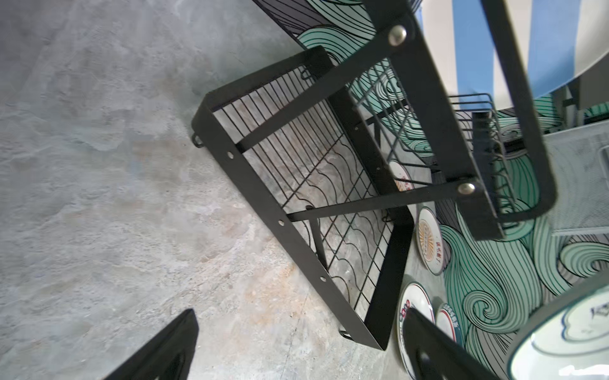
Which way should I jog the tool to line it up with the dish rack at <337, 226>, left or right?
Looks like right.
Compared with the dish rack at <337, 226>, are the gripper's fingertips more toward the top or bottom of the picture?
The gripper's fingertips are nearer the bottom of the picture than the dish rack at <337, 226>.
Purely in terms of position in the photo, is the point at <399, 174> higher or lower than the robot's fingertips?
The point at <399, 174> is higher in the photo.
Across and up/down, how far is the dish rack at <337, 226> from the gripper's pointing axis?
It's 7.4 centimeters to the right and 14.5 centimeters down.
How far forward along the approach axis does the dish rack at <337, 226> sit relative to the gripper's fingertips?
About 27.7 centimeters, forward only.
